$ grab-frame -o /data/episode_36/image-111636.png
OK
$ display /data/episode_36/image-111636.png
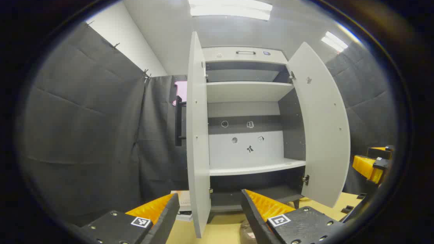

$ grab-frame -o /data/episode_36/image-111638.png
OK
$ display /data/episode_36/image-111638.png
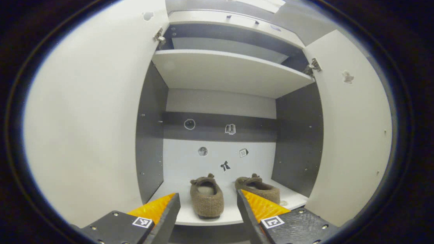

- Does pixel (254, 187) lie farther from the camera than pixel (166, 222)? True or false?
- True
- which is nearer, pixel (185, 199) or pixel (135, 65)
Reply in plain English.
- In the depth comparison of pixel (185, 199) and pixel (135, 65), the closer one is pixel (135, 65).
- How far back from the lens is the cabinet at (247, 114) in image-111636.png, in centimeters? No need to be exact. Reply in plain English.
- The cabinet at (247, 114) in image-111636.png is at a depth of 81 centimeters.
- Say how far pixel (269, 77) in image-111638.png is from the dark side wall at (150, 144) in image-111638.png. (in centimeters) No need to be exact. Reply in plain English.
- Pixel (269, 77) in image-111638.png and the dark side wall at (150, 144) in image-111638.png are 46 centimeters apart.
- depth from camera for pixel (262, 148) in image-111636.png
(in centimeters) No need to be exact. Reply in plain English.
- Pixel (262, 148) in image-111636.png appears at a camera distance of 75 centimeters.
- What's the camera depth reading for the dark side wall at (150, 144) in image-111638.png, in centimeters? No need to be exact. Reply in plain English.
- The dark side wall at (150, 144) in image-111638.png appears at a camera distance of 33 centimeters.
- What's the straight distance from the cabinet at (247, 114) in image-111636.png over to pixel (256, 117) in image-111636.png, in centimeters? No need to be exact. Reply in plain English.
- The vector from the cabinet at (247, 114) in image-111636.png to pixel (256, 117) in image-111636.png has a length of 7 centimeters.
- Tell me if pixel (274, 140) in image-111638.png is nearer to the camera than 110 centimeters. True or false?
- True
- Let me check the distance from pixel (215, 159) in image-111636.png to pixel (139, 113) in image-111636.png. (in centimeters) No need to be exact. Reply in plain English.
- Pixel (139, 113) in image-111636.png lies at a distance from pixel (215, 159) in image-111636.png of about 96 centimeters.
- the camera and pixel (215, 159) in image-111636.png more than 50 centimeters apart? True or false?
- True
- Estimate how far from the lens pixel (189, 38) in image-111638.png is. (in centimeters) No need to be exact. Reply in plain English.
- The depth of pixel (189, 38) in image-111638.png is 38 centimeters.
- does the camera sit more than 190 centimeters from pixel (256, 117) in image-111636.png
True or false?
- False
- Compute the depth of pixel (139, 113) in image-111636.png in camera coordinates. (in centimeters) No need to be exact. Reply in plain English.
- In camera coordinates, pixel (139, 113) in image-111636.png has a depth of 113 centimeters.
